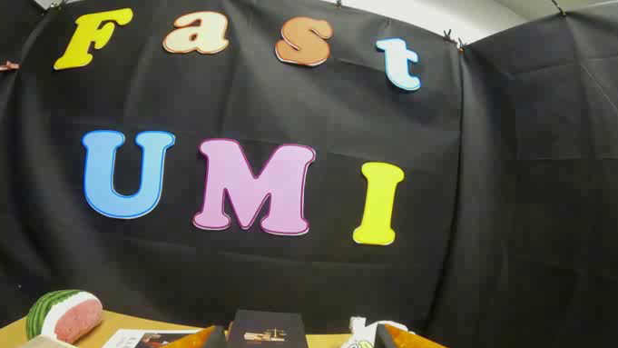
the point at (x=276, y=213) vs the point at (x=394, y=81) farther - the point at (x=394, y=81)
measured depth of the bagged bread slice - no bagged bread slice visible
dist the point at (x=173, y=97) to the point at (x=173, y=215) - 467 mm
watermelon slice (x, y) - (x=64, y=314)
